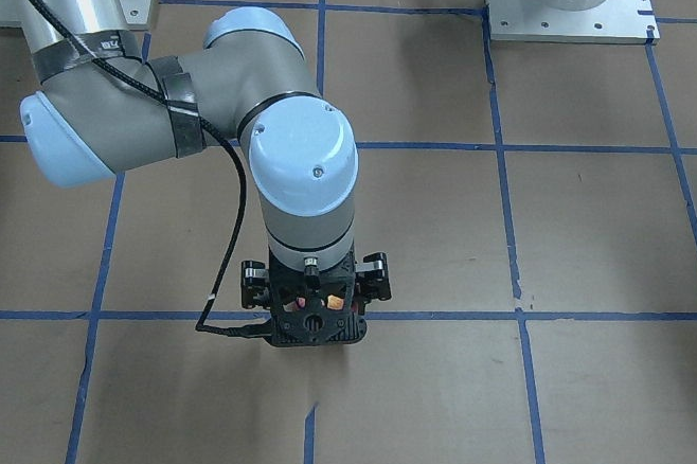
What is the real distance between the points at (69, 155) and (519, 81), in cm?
66.9
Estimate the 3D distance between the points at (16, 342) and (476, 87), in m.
0.66
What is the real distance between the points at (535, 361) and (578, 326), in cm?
7.2
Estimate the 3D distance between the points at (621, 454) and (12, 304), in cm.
69.7
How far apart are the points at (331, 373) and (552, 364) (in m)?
0.25
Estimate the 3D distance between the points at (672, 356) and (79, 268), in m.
0.70
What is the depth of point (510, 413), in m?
0.81
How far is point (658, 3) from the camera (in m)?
1.13
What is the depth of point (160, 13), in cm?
106.9
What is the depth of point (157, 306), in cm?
85.1
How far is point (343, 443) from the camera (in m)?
0.78
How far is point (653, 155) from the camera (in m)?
0.99
